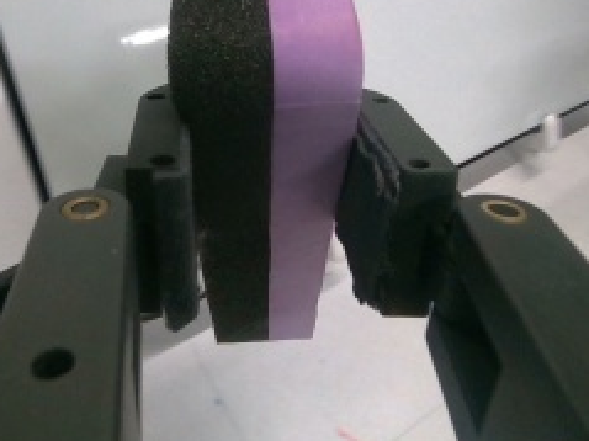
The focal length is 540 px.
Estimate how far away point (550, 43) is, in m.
0.30
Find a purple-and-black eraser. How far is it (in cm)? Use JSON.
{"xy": [262, 40], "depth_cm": 8.9}
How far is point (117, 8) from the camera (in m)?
0.17
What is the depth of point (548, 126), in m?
0.31
